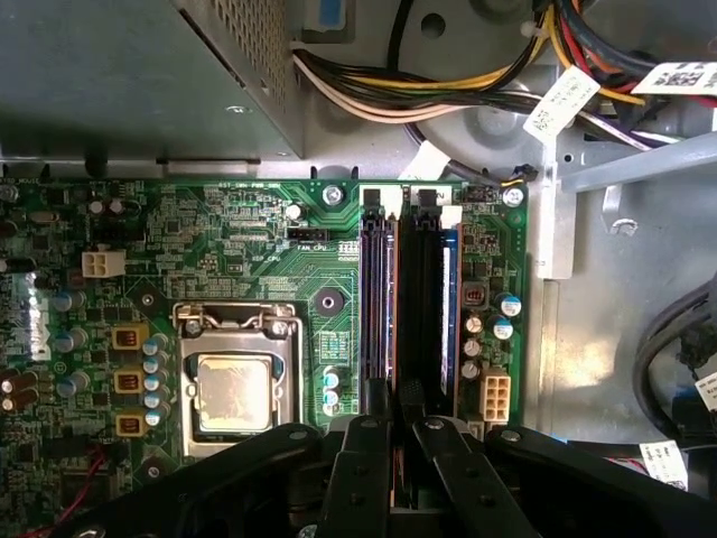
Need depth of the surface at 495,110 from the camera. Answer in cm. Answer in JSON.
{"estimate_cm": 18.6}

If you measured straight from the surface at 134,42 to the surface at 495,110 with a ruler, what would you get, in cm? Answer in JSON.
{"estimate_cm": 15.1}

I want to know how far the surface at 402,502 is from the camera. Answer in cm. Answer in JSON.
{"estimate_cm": 12.2}

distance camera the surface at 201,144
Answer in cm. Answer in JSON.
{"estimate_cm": 15.4}

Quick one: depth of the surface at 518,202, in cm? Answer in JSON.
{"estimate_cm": 17.7}

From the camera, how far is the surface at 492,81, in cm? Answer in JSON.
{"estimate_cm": 17.4}

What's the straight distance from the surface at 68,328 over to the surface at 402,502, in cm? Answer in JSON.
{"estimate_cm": 15.3}

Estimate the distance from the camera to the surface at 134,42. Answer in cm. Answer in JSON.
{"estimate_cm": 7.1}

